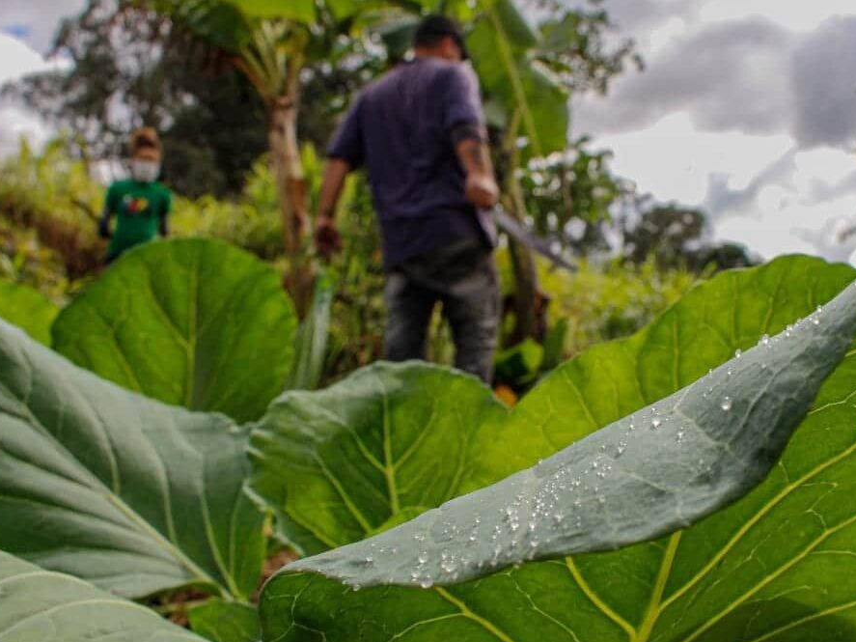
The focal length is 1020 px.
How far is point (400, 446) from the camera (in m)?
1.36
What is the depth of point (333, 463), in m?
1.36
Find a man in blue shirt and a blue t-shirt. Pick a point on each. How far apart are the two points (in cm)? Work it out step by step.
Man in blue shirt: pixel (425, 197), depth ≈ 355.7 cm
Blue t-shirt: pixel (417, 154), depth ≈ 357.8 cm
Offset in the image plane ≈ 15.3 cm
Depth offset = 357.8 - 355.7 = 2.1 cm
Total distance = sqrt(offset in the image plane^2 + depth offset^2) = sqrt(15.3^2 + 2.1^2) = 15.4 cm
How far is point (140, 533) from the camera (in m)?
1.36
